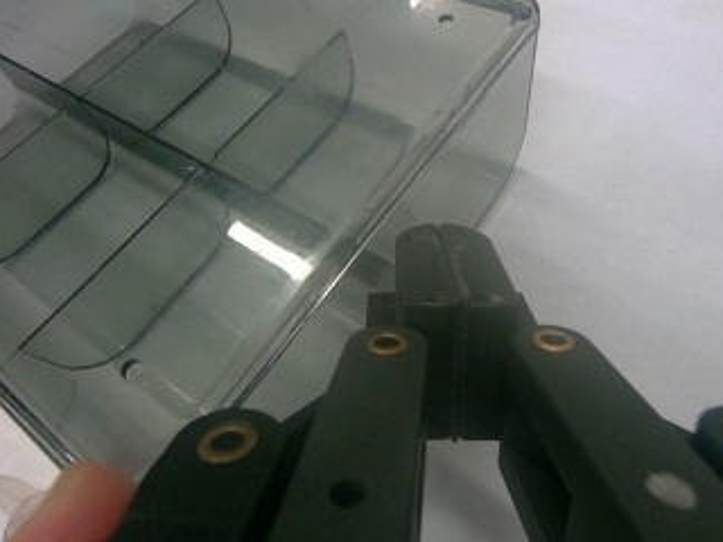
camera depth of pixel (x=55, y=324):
15.2 centimetres.
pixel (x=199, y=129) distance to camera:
18.0 centimetres.
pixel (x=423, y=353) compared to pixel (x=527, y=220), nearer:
Pixel (x=423, y=353).
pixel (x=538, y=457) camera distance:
6.6 centimetres.
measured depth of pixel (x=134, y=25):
22.3 centimetres.
